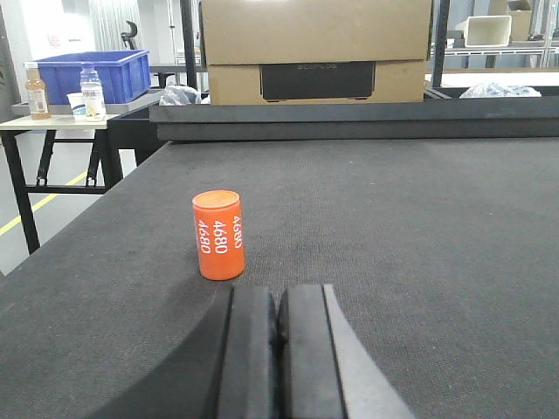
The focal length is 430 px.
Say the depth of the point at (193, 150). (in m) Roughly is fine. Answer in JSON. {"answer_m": 0.89}
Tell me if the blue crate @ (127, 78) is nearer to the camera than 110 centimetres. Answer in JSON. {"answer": false}
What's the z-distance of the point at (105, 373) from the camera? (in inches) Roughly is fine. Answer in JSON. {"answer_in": 12}
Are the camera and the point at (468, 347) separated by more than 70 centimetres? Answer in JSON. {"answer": false}
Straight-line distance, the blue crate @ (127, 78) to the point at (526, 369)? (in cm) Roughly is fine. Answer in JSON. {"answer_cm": 155}
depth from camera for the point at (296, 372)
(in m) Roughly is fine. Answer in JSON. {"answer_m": 0.08}
